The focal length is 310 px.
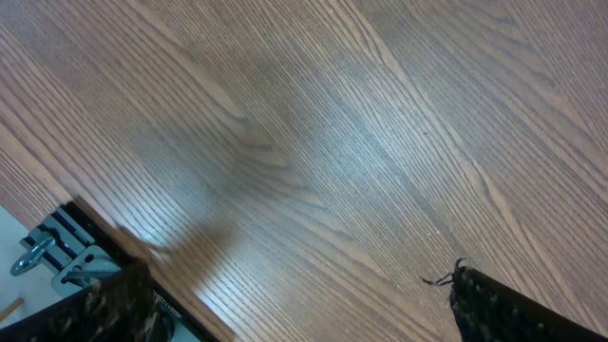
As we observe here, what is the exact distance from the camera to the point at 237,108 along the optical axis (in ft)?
1.077

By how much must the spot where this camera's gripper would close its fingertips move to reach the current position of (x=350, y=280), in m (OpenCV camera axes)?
(0.054, 0.095, 0.269)

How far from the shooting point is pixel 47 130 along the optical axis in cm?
32.2

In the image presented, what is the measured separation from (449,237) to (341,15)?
277mm

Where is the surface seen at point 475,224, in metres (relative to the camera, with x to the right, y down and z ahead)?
(0.200, 0.063, 0.361)

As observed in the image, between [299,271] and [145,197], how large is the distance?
191mm

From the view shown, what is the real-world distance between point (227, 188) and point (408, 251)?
221 millimetres

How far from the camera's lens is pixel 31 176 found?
0.328 metres

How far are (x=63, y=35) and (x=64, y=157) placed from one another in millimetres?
124

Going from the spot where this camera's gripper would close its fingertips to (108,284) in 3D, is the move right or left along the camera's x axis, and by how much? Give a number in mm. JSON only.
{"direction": "left", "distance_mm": 48}

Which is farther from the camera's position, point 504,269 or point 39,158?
point 504,269

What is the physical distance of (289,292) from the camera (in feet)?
1.191

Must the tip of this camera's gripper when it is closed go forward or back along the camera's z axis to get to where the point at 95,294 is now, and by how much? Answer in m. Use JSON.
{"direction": "back", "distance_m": 0.024}

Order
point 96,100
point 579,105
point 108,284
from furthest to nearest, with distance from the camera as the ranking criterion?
point 579,105 → point 96,100 → point 108,284

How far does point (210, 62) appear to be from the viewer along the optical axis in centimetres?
32.0

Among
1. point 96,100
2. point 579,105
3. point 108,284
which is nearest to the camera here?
point 108,284

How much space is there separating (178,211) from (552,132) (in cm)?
43.2

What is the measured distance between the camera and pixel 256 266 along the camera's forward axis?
1.168 feet

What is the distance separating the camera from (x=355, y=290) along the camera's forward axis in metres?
0.367

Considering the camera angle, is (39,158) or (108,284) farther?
(39,158)

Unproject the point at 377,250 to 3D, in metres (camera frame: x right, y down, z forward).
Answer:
(0.085, 0.092, 0.360)

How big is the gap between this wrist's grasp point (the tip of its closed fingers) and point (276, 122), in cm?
25.4

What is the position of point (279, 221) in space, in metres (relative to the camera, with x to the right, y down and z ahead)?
(-0.028, 0.057, 0.349)

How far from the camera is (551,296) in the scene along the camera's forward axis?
0.381 meters

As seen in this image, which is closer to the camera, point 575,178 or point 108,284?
point 108,284

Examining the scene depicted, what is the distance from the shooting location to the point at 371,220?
1.162 feet

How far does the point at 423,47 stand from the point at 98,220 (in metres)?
0.401
